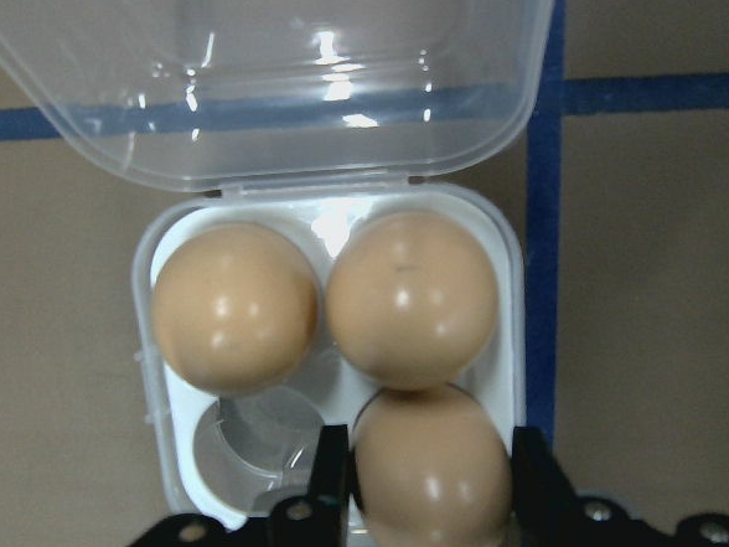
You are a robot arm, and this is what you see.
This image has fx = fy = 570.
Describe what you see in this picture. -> A dark gripper is around one of three brown egg-like objects at a small white four-cup tray with a clear lid open, on a brownish surface with blue lines.
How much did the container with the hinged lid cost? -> Can't tell from a photo.
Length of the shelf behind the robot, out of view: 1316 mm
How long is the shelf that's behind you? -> The shelf is 1316 mm long.
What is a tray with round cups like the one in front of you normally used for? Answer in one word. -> Storage
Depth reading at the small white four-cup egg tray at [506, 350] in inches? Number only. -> 5.9
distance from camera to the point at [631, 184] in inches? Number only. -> 6.7
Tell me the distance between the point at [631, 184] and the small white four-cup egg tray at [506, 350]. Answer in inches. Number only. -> 2.6
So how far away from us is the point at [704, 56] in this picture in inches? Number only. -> 6.4
